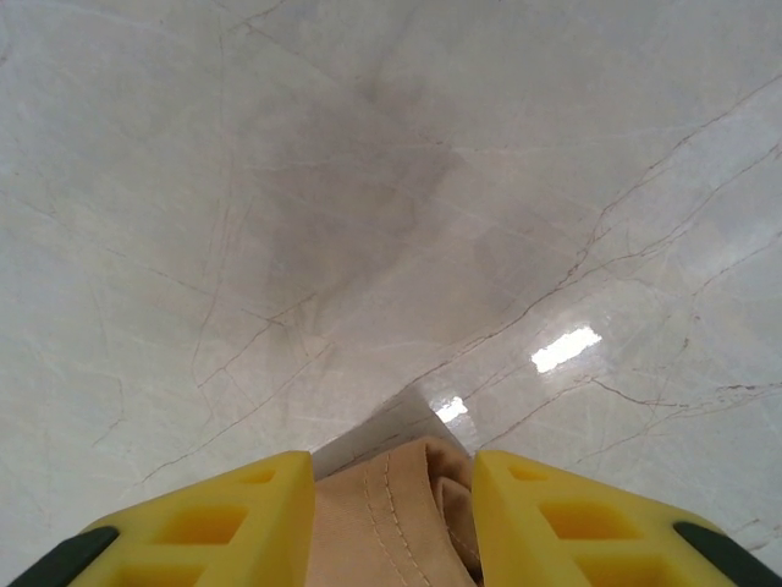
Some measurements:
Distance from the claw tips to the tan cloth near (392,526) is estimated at 1.8 cm.
